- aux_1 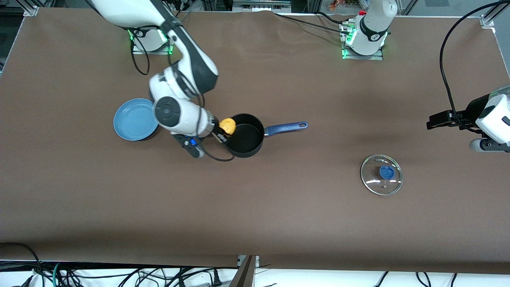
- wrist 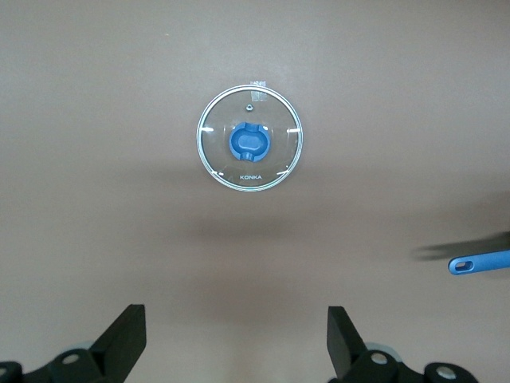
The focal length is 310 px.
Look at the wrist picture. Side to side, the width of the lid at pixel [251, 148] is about 170 millimeters.
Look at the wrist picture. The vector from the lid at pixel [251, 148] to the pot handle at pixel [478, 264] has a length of 387 millimeters.
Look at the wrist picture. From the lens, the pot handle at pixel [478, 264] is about 463 millimeters away.
